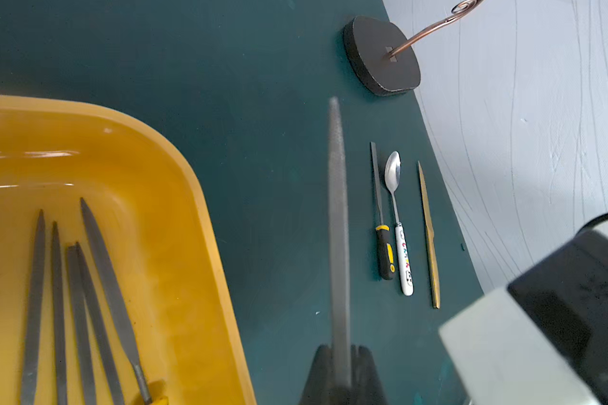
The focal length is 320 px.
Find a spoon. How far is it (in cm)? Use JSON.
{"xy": [393, 168], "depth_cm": 44.1}
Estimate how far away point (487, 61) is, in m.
0.575
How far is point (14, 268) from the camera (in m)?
0.157
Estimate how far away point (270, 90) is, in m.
0.331
